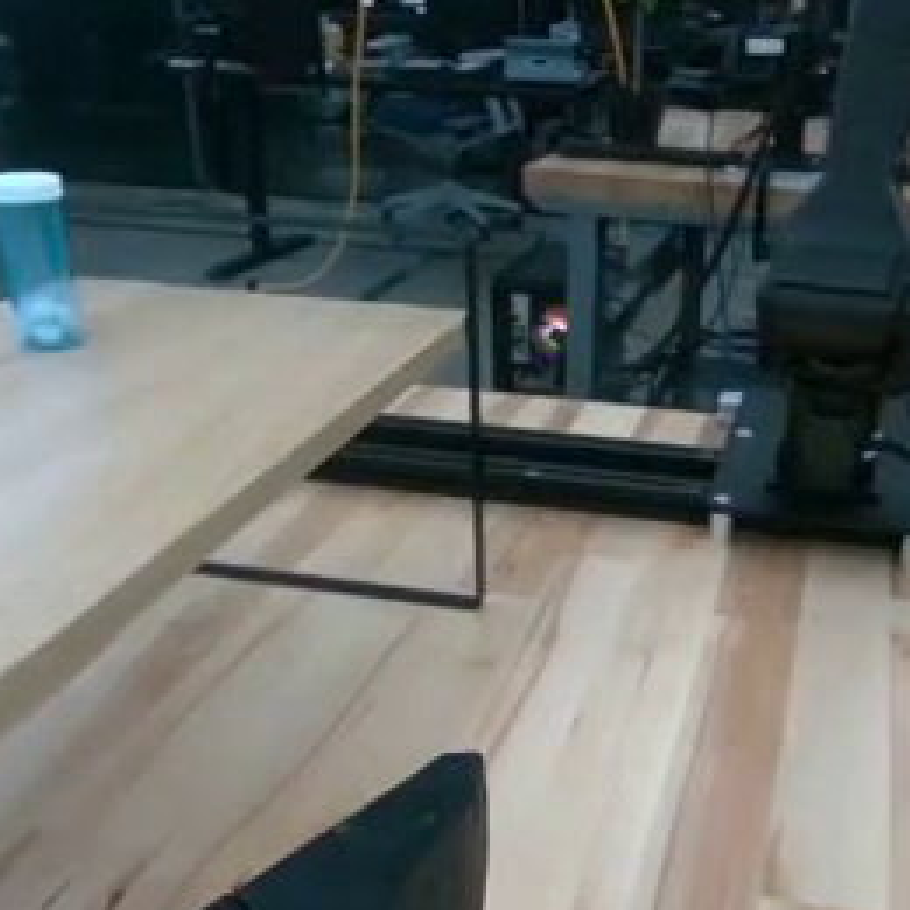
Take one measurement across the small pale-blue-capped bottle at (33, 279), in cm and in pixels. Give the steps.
Real size ≈ 6.1 cm
Edges: (20, 173), (42, 347)
Size in pixels = sqrt((42 - 20)^2 + (347 - 173)^2) = 175 px
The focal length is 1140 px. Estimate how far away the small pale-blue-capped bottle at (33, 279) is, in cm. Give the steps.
Distance from the camera = focal length * real size / size in pixels = 1140 * 6.1 / 175 = 39.7 cm
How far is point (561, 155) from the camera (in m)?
2.018
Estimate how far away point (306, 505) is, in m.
0.666
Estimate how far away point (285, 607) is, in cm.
55.9
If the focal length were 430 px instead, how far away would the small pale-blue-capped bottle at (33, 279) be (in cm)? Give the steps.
Distance from the camera = focal length * real size / size in pixels = 430 * 6.1 / 175 = 15.0 cm
